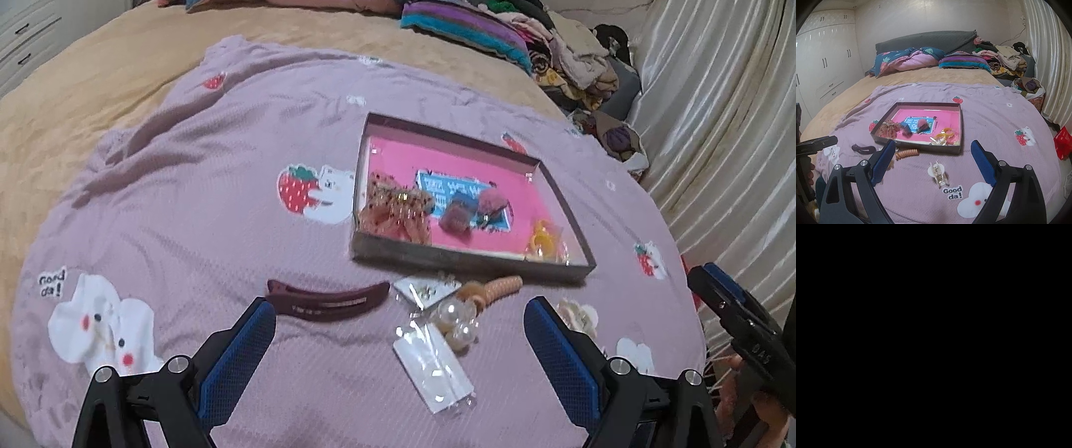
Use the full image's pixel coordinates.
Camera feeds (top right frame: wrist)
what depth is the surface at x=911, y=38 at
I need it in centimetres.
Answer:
173.2
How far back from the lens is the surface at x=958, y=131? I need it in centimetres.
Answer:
35.5
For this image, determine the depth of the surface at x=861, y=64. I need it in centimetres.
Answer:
222.2
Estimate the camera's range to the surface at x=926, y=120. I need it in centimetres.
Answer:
37.0
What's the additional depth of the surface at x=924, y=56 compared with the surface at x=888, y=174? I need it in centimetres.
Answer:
100.3
